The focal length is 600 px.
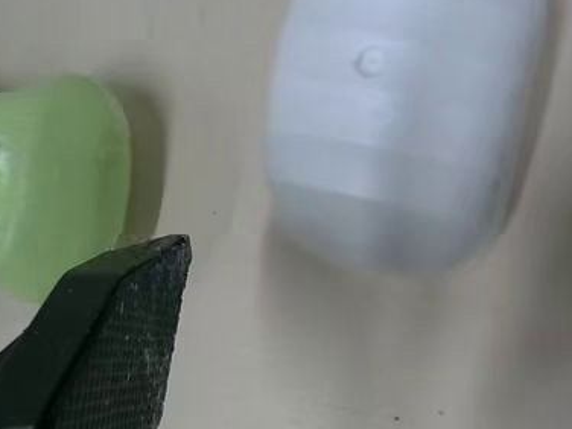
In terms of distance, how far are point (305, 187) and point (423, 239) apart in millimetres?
21

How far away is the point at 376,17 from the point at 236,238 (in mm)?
54

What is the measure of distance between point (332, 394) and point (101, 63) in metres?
0.091

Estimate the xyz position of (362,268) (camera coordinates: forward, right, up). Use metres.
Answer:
(0.111, 0.014, -0.010)

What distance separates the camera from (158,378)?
88 millimetres

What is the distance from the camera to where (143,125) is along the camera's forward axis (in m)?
0.136

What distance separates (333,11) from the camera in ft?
0.306

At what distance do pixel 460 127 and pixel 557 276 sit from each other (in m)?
0.031

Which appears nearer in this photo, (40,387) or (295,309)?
(40,387)

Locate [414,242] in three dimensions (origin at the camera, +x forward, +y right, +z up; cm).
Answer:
(9.6, 2.1, -0.5)

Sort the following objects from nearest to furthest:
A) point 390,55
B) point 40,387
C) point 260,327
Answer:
point 40,387, point 390,55, point 260,327

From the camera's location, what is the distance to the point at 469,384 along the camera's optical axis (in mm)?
103

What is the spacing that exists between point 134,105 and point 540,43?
0.286 feet

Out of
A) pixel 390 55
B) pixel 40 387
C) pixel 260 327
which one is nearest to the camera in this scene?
pixel 40 387

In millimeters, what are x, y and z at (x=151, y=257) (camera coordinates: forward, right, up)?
(86, -19, -6)

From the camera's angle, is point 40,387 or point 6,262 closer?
point 40,387

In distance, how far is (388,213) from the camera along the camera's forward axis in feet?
0.306

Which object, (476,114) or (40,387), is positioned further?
(476,114)

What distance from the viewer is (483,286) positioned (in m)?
0.101

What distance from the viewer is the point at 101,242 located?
0.126m

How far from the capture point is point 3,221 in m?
0.117

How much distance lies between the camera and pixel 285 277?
0.118 metres
